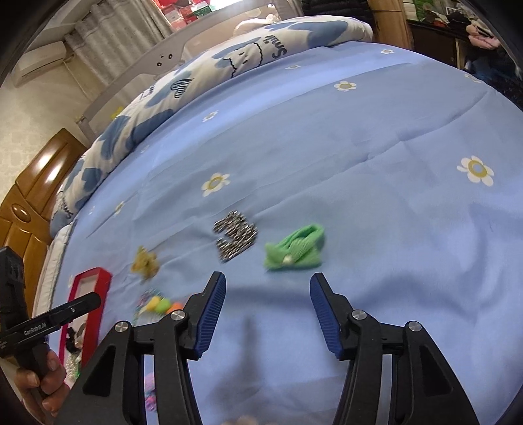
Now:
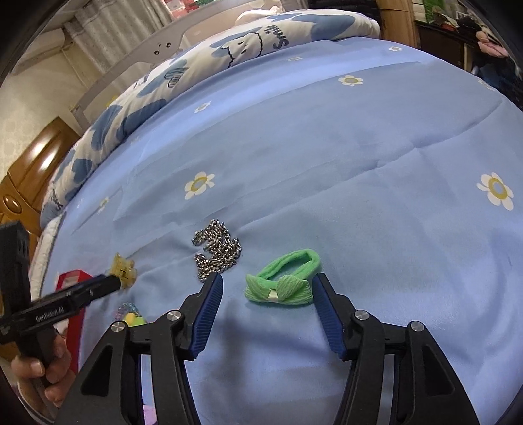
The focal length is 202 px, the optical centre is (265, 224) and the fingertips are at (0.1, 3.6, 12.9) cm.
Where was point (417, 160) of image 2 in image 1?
[403, 151]
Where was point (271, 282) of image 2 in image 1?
[285, 250]
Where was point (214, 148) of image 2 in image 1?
[226, 152]
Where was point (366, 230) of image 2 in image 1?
[362, 208]
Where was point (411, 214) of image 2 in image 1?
[399, 194]
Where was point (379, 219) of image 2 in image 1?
[372, 199]
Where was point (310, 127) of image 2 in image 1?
[311, 129]
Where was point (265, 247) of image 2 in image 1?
[279, 227]
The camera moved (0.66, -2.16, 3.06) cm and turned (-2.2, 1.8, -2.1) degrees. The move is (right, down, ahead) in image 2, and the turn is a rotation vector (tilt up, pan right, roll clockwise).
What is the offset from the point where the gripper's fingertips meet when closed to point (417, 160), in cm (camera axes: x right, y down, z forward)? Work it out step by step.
Match in image 1: (403, 151)
Lens distortion: too large to triangulate
Depth ≈ 14.1 cm
Right of the camera ≈ 14.1 cm
Down from the camera ≈ -6.0 cm
From the fingertips = (right, down, depth) - fingertips = (14.1, -6.0, 14.1) - (0.1, 3.6, 12.9) = (14.0, -9.6, 1.2) cm
Between the fingers? no
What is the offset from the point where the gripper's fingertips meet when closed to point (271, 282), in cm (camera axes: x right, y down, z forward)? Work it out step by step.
Match in image 1: (285, 250)
Lens distortion: small
Corrected for the turn = (285, 250) rotated by (2.2, -1.8, 2.1) degrees = (278, 243)
Parallax in y = 243 - 282 = -39 px
Pixels from centre = 243 - 224 = 19 px
Depth = (focal length * move down - pixels from centre * move ahead) / parallax = (202 * (-2.16) - 19 * 3.06) / (-39) = (-436.32 - 58.14) / (-39) = -494.46 / (-39) = 12.7 cm
Right of the camera = (x - centre x) * depth / focal length = (271 - 265) * 12.7 / 202 = 0.4 cm
Down from the camera = (y - centre y) * depth / focal length = (282 - 224) * 12.7 / 202 = 3.6 cm
From the fingertips = (right, down, depth) - fingertips = (0.4, 3.6, 12.7) - (0.1, 3.6, 12.9) = (0.3, 0.0, -0.2) cm
Between the fingers? yes
